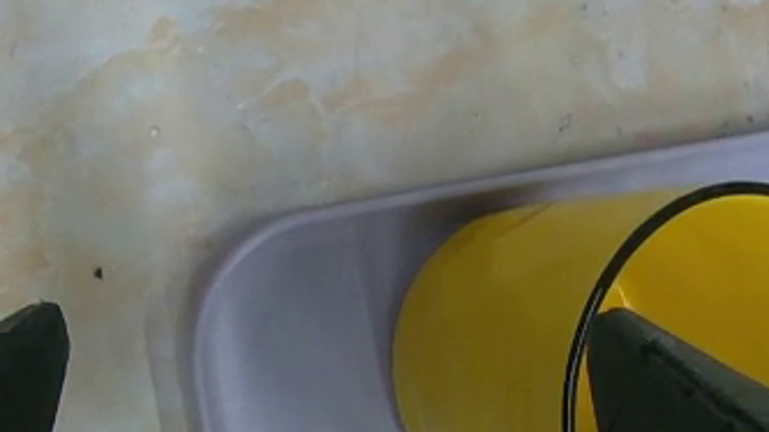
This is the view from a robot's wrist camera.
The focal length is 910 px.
Measured along the approach axis, the fingertips are short of the yellow cup by 46mm.
To be in line with the yellow cup, the fingertips should slide 98mm to the right.
